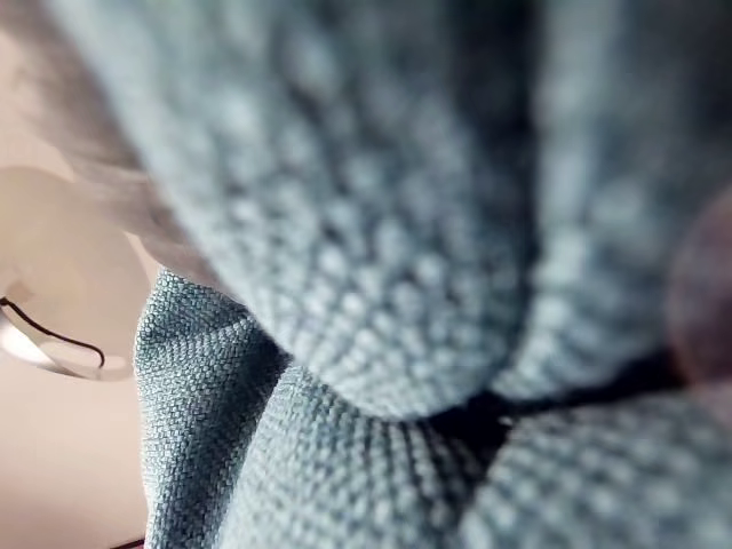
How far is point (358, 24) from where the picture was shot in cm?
4.4

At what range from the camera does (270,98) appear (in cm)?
4.9

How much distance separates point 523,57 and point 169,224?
0.066 meters

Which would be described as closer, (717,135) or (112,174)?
(717,135)

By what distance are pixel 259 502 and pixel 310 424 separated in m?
0.022

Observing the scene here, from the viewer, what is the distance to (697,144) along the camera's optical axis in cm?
4.4

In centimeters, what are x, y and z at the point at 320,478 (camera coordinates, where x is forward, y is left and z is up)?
(6.7, 0.7, -3.7)

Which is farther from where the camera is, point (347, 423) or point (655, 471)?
point (347, 423)

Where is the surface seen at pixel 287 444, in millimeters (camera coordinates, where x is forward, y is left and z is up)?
(77, 15, -35)

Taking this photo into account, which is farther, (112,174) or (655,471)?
(112,174)

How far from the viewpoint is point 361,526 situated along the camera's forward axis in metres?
0.058

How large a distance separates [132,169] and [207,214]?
0.016m

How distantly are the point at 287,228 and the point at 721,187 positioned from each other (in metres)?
0.061

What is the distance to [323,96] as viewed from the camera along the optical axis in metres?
0.048

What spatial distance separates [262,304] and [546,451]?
57 millimetres

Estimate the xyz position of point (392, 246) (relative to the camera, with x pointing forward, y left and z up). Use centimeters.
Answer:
(5.5, -0.6, 0.7)

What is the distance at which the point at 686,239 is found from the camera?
47 millimetres

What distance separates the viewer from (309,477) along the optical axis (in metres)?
0.068

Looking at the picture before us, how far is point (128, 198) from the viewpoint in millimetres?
68

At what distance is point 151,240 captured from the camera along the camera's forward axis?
77 millimetres
